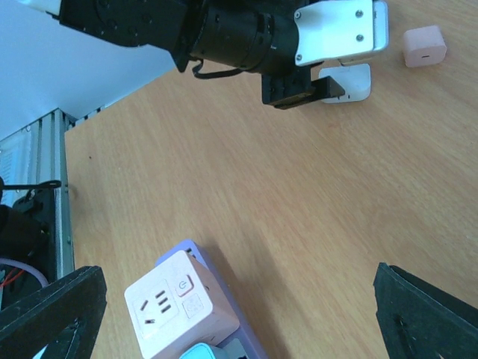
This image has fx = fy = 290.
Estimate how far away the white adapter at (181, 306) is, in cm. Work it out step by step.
True span ≈ 7.0 cm
Edge pixels: (135, 332), (219, 285)
Span in the image = √((219 − 135)² + (332 − 285)²) = 96 px
Depth = focal length × true span / span in the image = 290 × 7.0 / 96 = 21.1 cm
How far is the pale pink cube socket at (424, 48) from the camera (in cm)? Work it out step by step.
True span ≈ 4.9 cm
Edge pixels: (420, 27), (427, 65)
Span in the image = √((427 − 420)² + (65 − 27)²) = 39 px
Depth = focal length × true span / span in the image = 290 × 4.9 / 39 = 36.4 cm
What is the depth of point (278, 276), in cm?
28.9
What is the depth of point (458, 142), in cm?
30.4
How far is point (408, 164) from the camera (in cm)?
30.8
